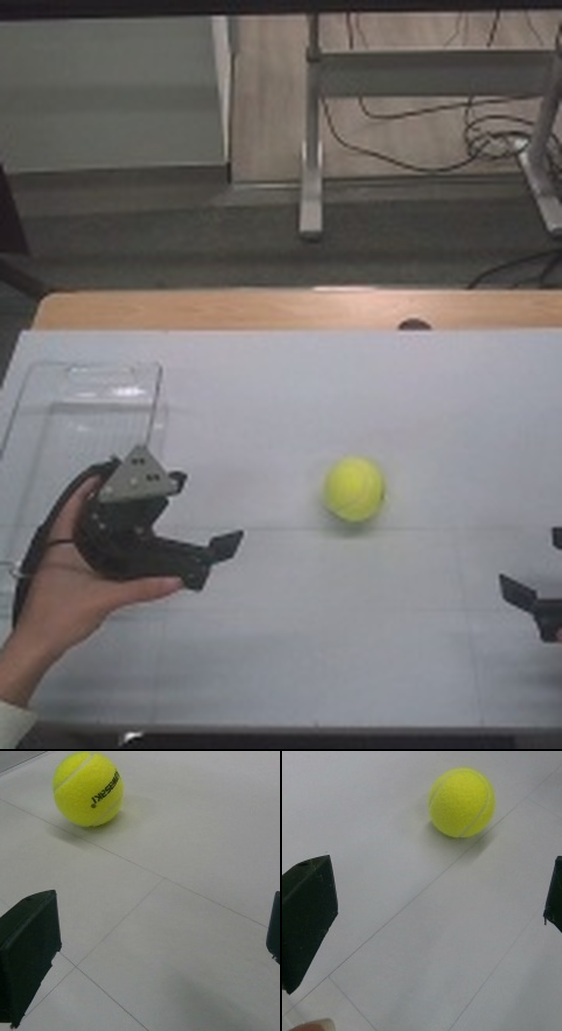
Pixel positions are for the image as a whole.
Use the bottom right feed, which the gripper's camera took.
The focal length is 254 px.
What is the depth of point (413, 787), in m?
0.314
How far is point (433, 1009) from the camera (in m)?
0.184
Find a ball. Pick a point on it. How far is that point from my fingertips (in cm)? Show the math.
Where the fingertips would meet: pixel (436, 879), depth ~ 10.8 cm
Ball: pixel (462, 801), depth ~ 22.6 cm
Ahead = object depth - fingertip depth = 22.6 - 10.8 = 11.8 cm
Right of the fingertips ~ 2.8 cm
Down from the fingertips ~ -7.5 cm
Straight-line distance = sqrt(ahead**2 + right**2 + down**2) = sqrt(11.8**2 + 2.8**2 + (-7.5)**2) = 14.3 cm
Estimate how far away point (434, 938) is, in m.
0.213
